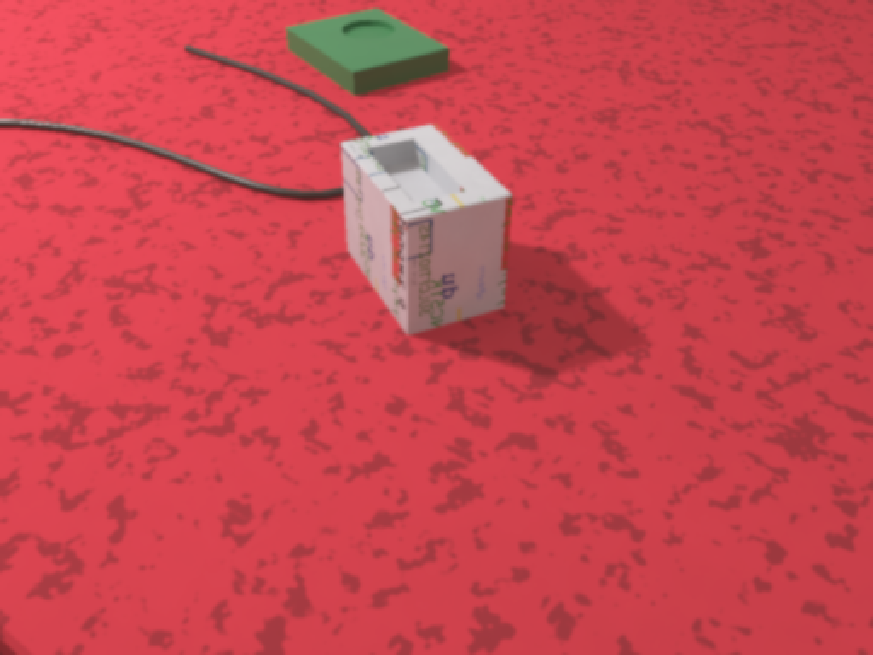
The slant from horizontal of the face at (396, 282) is 90°.
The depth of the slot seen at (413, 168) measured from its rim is 0.01 m.
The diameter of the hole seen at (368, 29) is 0.03 m.
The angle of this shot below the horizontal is 39°.
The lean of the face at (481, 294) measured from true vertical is 0°.
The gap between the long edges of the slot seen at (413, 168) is 0.02 m.
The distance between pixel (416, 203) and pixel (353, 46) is 0.24 m.
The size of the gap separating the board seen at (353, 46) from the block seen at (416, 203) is 0.14 m.
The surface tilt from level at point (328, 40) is 0°.
